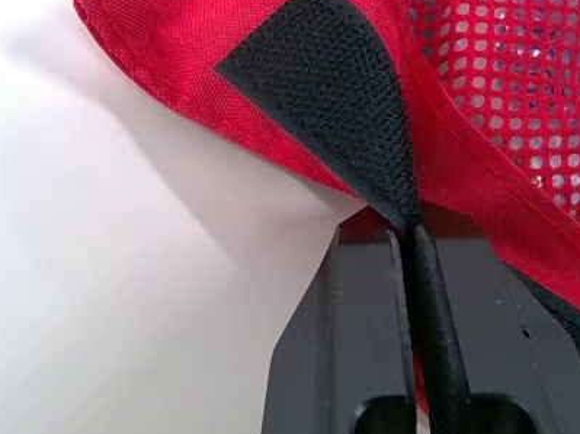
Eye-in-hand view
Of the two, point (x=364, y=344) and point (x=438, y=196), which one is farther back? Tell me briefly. I'd go with point (x=438, y=196).
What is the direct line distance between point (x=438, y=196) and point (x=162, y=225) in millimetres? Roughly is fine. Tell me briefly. Looks like 49 mm.
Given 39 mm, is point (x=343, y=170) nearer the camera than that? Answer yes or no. no
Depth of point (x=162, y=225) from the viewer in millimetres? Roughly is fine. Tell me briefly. 100 mm.
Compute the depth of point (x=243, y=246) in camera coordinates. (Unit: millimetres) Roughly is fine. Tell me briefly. Depth: 102 mm.
